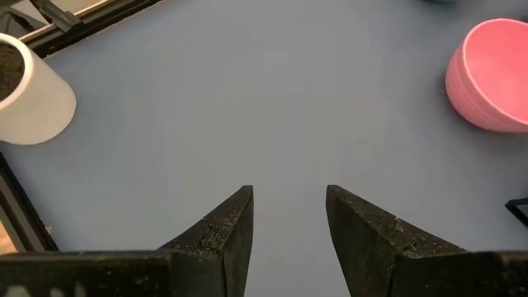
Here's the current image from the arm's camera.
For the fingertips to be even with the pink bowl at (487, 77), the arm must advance 30.1 centimetres.
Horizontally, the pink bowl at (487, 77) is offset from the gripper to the right.
